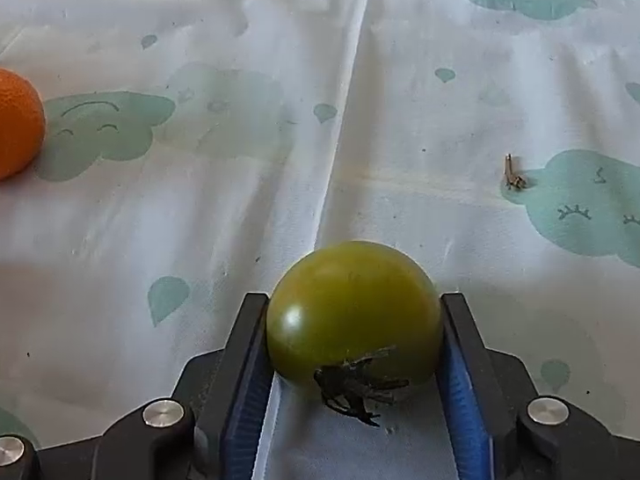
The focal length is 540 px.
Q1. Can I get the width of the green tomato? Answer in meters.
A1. Around 0.035 m

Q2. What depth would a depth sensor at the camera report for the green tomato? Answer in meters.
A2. Around 0.096 m

